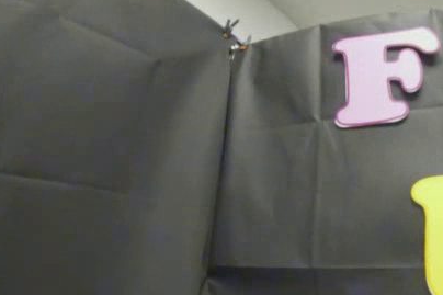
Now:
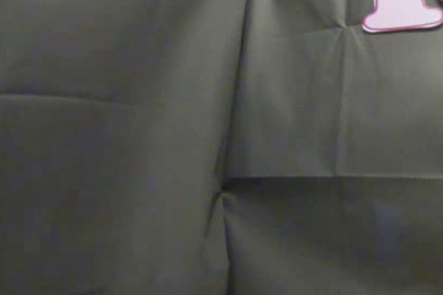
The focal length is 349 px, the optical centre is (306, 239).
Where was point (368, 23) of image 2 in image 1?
[340, 118]
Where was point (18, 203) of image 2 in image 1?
[28, 281]
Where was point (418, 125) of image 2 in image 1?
[383, 220]
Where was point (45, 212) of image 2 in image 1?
[53, 290]
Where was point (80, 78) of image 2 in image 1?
[83, 166]
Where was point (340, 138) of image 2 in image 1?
[314, 230]
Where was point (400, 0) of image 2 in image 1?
[370, 93]
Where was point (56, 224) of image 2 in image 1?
out of view
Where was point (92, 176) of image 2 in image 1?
[94, 260]
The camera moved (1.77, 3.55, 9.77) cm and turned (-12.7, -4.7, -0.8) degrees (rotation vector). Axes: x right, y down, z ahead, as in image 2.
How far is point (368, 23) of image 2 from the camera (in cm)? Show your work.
In image 1: (340, 118)
Lens distortion: too large to triangulate
Depth ≈ 67.2 cm
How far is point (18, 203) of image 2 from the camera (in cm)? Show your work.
In image 1: (28, 281)
Lens distortion: too large to triangulate
Depth ≈ 44.0 cm
